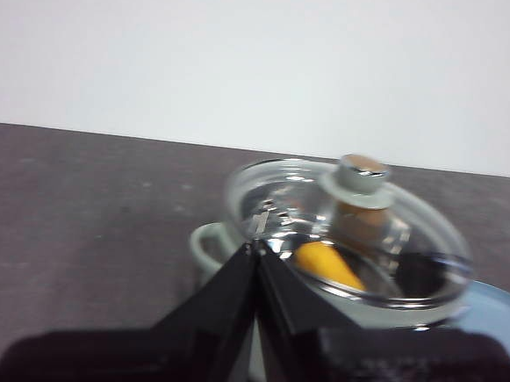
Operator: In this picture, the corn at pixel column 328, row 264 is left of the gripper or right?
Robot: Right
Operator: For alignment with the lid at pixel column 355, row 224, would you move the gripper left or right?
Robot: Right
Operator: Please tell me how far I should go up or down in the tool frame to center on the corn at pixel column 328, row 264.
Robot: Down 6.1 inches
Operator: Going 20 inches along the direction the fingers point: short of the lid at pixel column 355, row 224 still? Yes or no?
Robot: No
Operator: How far does the arm still need to advance before the fingertips are even with the corn at pixel column 328, row 264?
Robot: Roughly 9.0 inches
